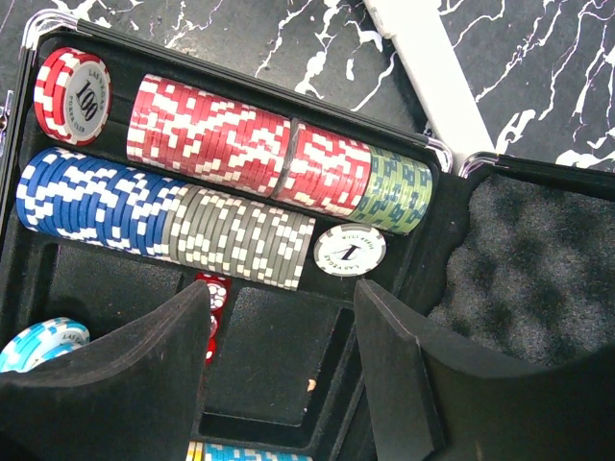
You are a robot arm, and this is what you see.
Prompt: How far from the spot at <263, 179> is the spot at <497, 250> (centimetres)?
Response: 11.8 cm

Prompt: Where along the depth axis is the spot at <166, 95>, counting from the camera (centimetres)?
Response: 17.4 cm

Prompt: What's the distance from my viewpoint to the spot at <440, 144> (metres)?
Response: 0.220 m

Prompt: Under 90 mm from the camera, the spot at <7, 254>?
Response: no

